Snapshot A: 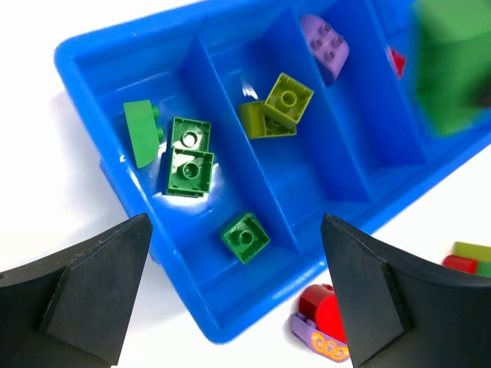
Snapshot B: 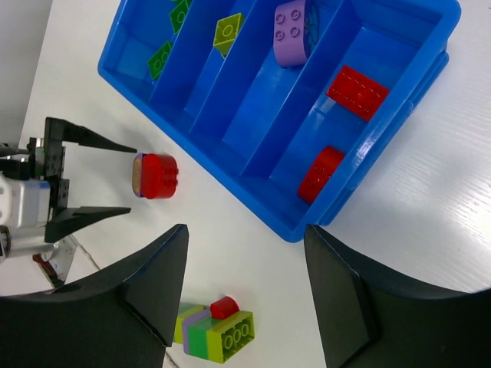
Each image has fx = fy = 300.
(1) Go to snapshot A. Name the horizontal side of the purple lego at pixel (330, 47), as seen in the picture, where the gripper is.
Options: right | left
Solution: left
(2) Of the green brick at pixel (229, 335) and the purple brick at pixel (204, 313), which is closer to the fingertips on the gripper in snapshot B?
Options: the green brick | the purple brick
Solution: the green brick
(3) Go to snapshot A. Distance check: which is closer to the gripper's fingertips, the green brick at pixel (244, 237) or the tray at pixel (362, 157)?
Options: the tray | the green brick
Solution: the green brick
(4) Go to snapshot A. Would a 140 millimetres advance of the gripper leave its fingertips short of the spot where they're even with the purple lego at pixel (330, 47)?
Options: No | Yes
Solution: Yes
